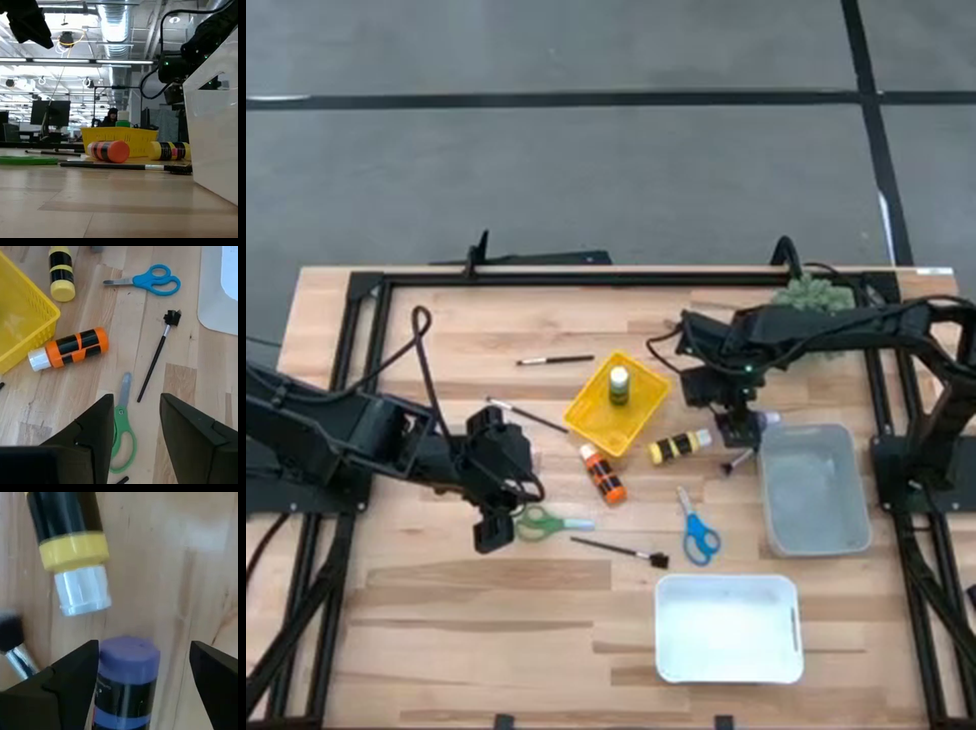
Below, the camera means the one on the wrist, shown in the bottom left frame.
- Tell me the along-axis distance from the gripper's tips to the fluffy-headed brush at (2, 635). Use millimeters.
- 23 millimeters in the pointing direction.
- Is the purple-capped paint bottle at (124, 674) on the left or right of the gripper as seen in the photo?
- Left, as far as I can tell.
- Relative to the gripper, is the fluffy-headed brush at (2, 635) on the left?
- Yes
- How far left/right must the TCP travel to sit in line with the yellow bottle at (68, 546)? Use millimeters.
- 35 millimeters to the left.
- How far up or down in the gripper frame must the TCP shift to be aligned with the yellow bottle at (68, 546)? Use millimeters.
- A correction of 50 millimeters up.
